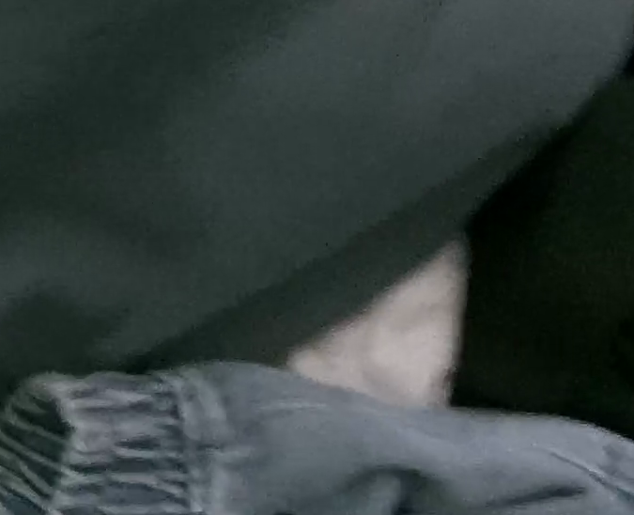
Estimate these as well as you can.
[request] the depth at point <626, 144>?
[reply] Approximately 23.9 centimeters
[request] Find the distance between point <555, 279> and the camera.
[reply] Approximately 22.8 centimeters
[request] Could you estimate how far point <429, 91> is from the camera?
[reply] Approximately 19.7 centimeters
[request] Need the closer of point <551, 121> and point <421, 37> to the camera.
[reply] Point <421, 37>
